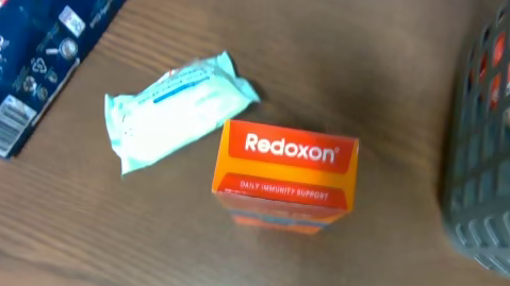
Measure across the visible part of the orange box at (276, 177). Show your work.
Physical size ≈ 6.7 cm
Opposite edges: (216, 168), (354, 190)
Size in the image = sqrt((354 - 216)^2 + (190 - 168)^2) = 140 px
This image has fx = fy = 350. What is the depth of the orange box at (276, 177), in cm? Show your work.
Depth = focal length * physical size / size in the image = 350 * 6.7 / 140 = 16.8 cm
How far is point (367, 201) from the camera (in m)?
0.315
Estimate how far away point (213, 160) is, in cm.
31.3
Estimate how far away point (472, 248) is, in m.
0.258
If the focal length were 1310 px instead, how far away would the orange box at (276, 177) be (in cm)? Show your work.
Depth = focal length * physical size / size in the image = 1310 * 6.7 / 140 = 62.7 cm
